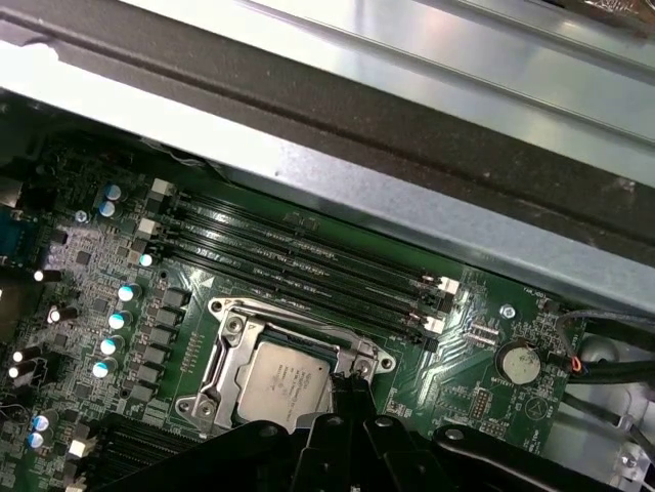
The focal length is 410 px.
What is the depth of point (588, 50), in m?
0.23
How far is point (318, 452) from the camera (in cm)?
9.3
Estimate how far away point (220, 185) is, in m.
0.21
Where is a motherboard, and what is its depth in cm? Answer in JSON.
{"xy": [182, 306], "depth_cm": 21.3}
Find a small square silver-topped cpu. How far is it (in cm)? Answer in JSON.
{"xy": [288, 379], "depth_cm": 20.7}
